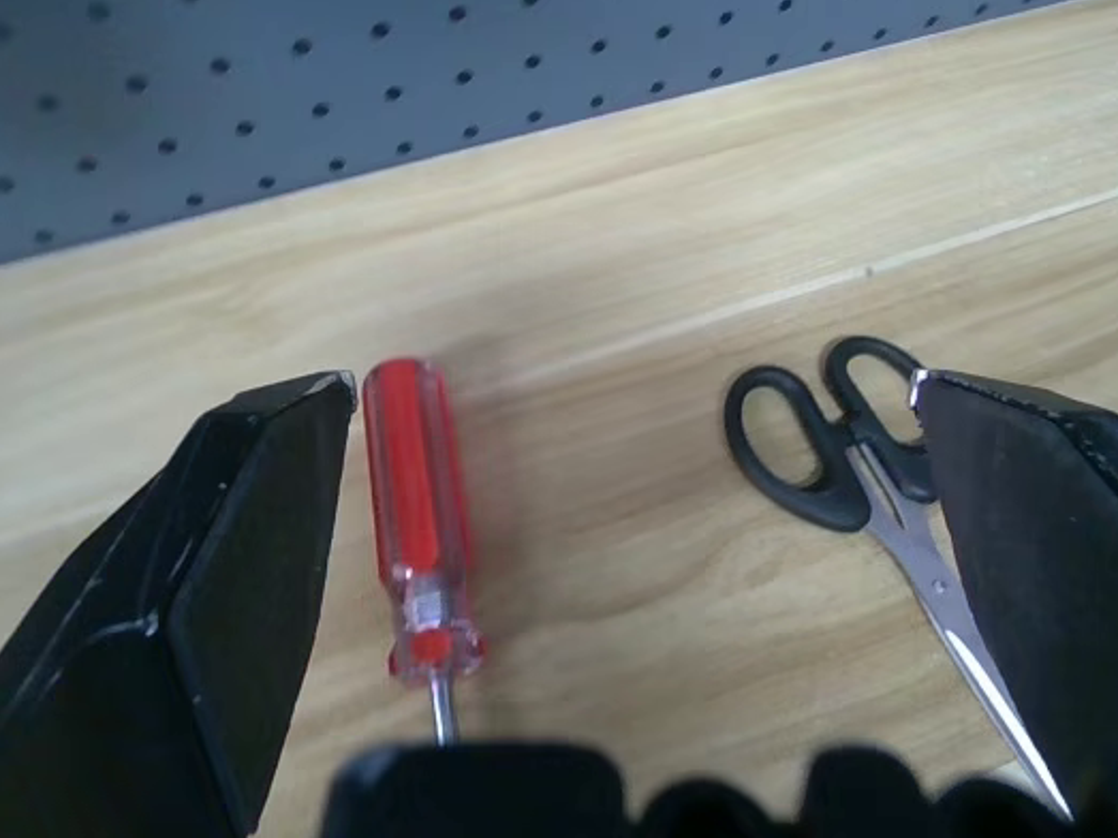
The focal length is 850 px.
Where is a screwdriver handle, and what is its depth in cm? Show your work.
Location: (417, 516)
Endpoints: (377, 554), (470, 544)
Size in the image = √((470 − 377)² + (554 − 544)²) = 94 px
True size ≈ 2.2 cm
Depth = focal length × true size ÷ size in the image = 850 × 2.2 ÷ 94 = 19.9 cm
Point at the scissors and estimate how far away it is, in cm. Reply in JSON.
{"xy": [828, 443], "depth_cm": 22.9}
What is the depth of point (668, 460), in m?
0.233
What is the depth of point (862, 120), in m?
0.318
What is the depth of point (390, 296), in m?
0.270
